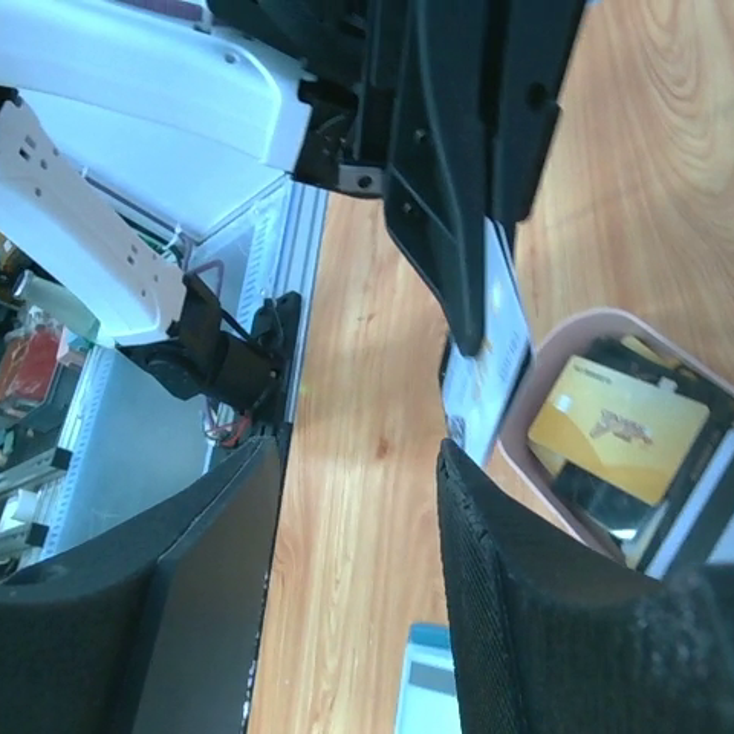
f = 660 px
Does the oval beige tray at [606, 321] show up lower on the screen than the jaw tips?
no
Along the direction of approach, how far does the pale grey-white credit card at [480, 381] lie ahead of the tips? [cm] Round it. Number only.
5
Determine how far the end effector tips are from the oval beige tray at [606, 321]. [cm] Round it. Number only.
25
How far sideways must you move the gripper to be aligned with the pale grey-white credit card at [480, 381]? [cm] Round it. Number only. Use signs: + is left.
-4
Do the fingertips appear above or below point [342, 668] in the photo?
above
